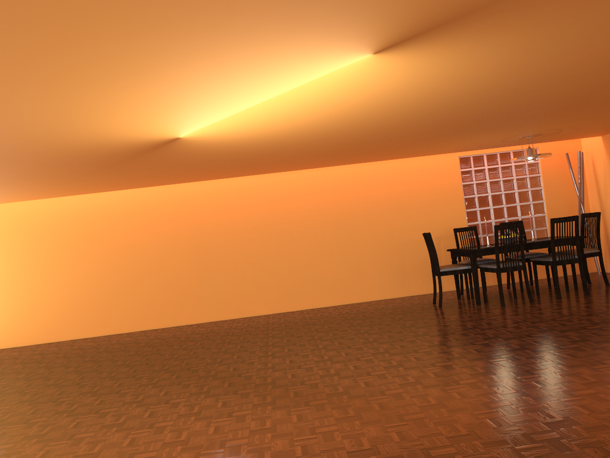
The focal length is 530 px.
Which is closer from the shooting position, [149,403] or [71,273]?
[149,403]

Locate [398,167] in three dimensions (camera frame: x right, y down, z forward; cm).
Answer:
(120, -80, 682)

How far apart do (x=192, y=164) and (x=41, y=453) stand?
292cm

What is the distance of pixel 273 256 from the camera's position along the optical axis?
22.0 ft

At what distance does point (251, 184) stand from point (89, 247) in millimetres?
2155

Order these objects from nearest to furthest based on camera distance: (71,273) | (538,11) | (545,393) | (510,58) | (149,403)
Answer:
(538,11), (545,393), (510,58), (149,403), (71,273)

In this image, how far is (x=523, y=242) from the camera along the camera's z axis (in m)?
5.62

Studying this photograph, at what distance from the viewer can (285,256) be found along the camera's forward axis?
6.71 metres

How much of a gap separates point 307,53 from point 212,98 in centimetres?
74

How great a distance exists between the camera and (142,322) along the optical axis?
6576mm

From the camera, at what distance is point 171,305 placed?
660 cm

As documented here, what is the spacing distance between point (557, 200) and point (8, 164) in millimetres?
6288

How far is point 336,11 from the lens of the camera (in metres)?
1.95

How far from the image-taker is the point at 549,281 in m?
5.98

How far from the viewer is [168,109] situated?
299 cm

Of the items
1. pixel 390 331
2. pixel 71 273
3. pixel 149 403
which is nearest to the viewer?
pixel 149 403

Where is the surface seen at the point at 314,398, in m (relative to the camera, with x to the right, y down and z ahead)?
(0.05, 0.95, 2.96)

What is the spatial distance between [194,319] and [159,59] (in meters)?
4.83

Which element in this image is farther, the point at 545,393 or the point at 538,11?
the point at 545,393

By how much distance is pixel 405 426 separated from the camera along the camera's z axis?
2.39 m

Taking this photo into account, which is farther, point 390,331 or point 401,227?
point 401,227

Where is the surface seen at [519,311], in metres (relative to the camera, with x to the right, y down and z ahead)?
(1.96, 0.75, 4.82)

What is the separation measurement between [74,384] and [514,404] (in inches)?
124
